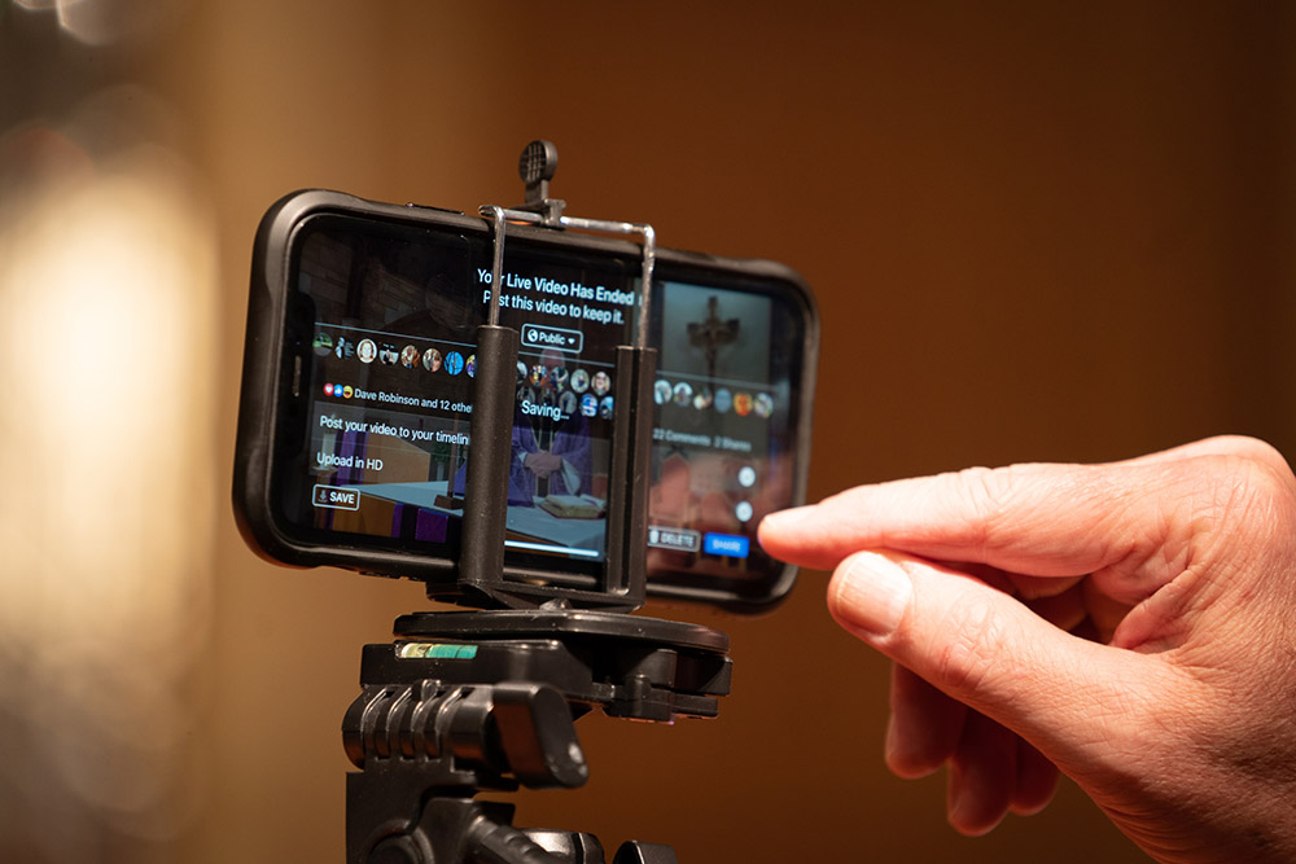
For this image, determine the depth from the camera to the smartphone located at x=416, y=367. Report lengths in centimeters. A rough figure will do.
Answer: 44 centimeters
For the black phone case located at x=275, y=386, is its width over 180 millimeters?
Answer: No
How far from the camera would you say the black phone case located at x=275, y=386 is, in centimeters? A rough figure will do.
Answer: 42 centimeters
